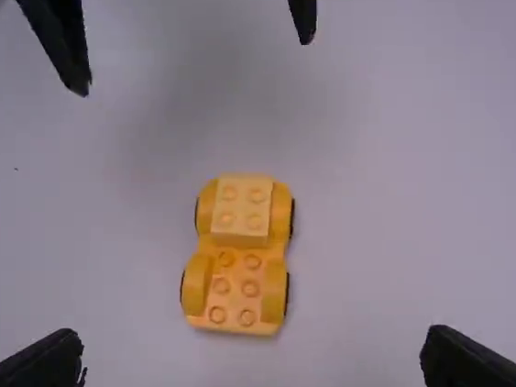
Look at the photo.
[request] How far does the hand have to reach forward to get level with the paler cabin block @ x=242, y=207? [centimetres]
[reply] 11.4 cm
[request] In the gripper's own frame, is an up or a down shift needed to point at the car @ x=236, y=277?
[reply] down
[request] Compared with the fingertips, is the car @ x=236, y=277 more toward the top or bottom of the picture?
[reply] top
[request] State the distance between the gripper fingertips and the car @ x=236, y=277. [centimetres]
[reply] 10.6 cm
